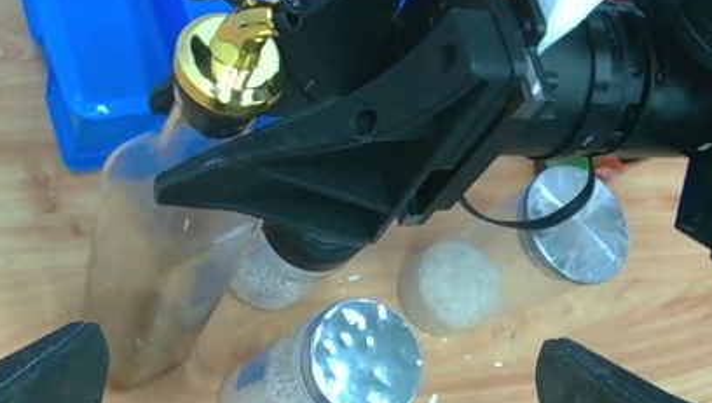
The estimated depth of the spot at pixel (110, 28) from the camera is 51 centimetres.
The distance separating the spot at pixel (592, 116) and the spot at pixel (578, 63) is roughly 2 centimetres.
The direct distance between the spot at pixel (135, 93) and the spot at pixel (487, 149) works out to 32 centimetres.
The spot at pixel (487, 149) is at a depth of 24 centimetres.
